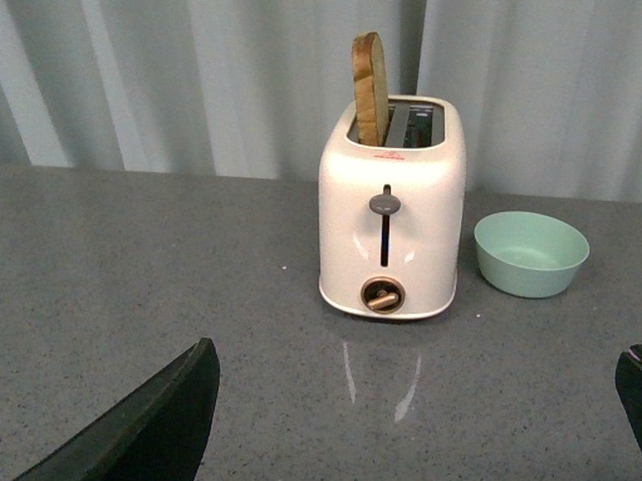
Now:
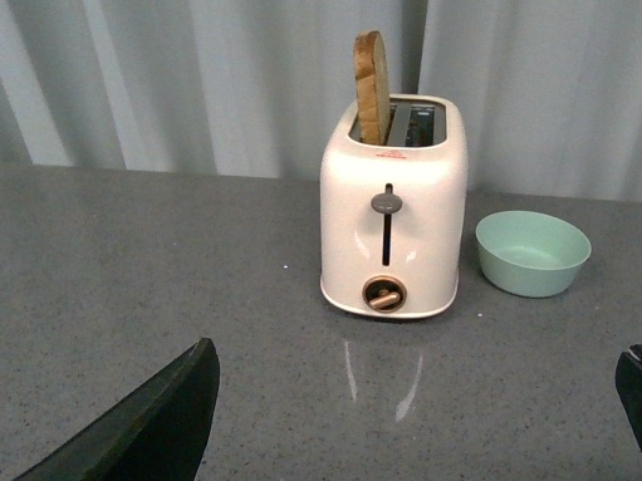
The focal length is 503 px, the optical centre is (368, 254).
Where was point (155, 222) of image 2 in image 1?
[153, 223]
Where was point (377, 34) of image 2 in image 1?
[375, 35]
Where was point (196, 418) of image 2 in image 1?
on the gripper
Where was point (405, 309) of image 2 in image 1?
[403, 310]
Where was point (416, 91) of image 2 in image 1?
[414, 92]
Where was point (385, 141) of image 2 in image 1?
[383, 142]
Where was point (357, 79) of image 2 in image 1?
[355, 80]
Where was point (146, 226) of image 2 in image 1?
[145, 227]
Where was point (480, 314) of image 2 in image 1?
[478, 315]
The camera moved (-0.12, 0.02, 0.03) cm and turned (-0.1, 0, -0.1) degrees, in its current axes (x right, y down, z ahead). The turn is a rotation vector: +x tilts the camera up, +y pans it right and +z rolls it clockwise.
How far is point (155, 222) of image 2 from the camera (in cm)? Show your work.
In image 1: (153, 223)
Lens distortion: small
Corrected for the turn = (153, 223) rotated by (0.1, 0, 0.1) degrees = (153, 222)
Parallax in x = 153 − 155 = -2 px, too small to triangulate
Estimated depth ≈ 64.7 cm
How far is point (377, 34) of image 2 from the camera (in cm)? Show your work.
In image 1: (375, 35)
Lens distortion: small
Corrected for the turn = (375, 35) rotated by (0.1, 0, 0.1) degrees = (375, 34)
Parallax in x = 375 − 377 = -2 px, too small to triangulate
Estimated depth ≈ 46.1 cm
